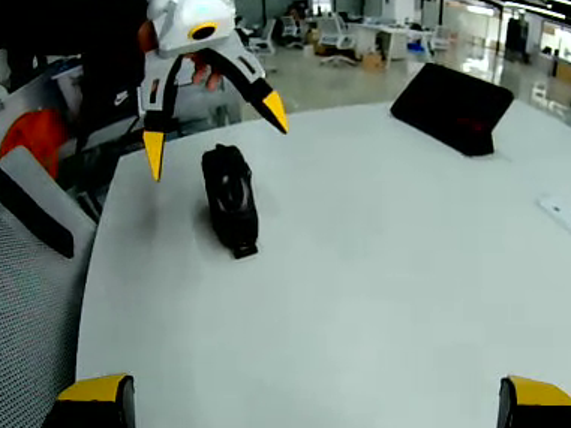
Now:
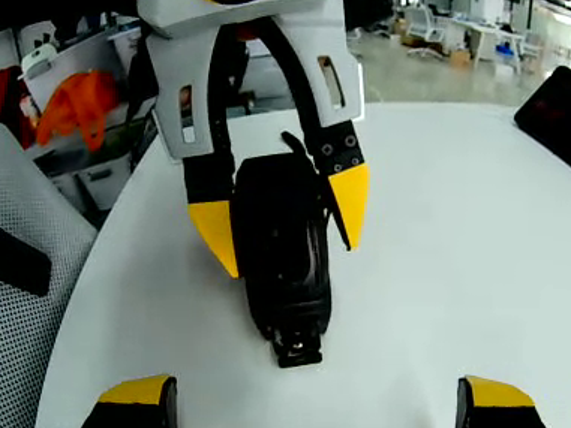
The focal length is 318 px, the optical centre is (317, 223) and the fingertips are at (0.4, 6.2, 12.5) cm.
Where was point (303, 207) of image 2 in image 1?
[242, 166]
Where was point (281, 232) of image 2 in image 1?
[233, 178]
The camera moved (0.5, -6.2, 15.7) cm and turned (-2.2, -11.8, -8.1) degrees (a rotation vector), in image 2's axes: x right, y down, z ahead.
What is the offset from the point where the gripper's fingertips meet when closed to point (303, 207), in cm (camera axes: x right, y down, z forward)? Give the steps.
Same point in image 1: (242, 166)
Lens distortion: small
Without the rotation = (242, 166) rotated by (2.2, 11.8, 8.1) degrees = (318, 150)
Parallax in y = 150 − 207 = -57 px
Pixels from centre = 150 − 223 = -73 px
Depth = (focal length × move down − pixels from centre × move ahead) ÷ parallax = (318 × (-6.2) − (-73) × 15.7) ÷ (-57) = (-1971.6 − (-1146.1)) ÷ (-57) = -825.5 ÷ (-57) = 14.5 cm
Right of the camera = (x − centre x) × depth ÷ focal length = (303 − 317) × 14.5 ÷ 318 = -0.6 cm
Down from the camera = (y − centre y) × depth ÷ focal length = (207 − 223) × 14.5 ÷ 318 = -0.7 cm
From the fingertips = (right, down, depth) − fingertips = (-0.6, -0.7, 14.5) − (0.4, 6.2, 12.5) = (-1.0, -6.9, 2.0) cm
Would closing now pinch that exact spot? no
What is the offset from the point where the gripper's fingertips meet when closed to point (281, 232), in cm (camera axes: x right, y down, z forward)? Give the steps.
Same point in image 1: (233, 178)
Lens distortion: small
Without the rotation = (233, 178) rotated by (2.2, 11.8, 8.1) degrees = (308, 160)
Parallax in y = 160 − 232 = -72 px
Pixels from centre = 160 − 223 = -63 px
Depth = (focal length × move down − pixels from centre × move ahead) ÷ parallax = (318 × (-6.2) − (-63) × 15.7) ÷ (-72) = (-1971.6 − (-989.1)) ÷ (-72) = -982.5 ÷ (-72) = 13.6 cm
Right of the camera = (x − centre x) × depth ÷ focal length = (281 − 317) × 13.6 ÷ 318 = -1.5 cm
Down from the camera = (y − centre y) × depth ÷ focal length = (232 − 223) × 13.6 ÷ 318 = 0.4 cm
From the fingertips = (right, down, depth) − fingertips = (-1.5, 0.4, 13.6) − (0.4, 6.2, 12.5) = (-1.9, -5.8, 1.1) cm
Would closing now pinch that exact spot? no
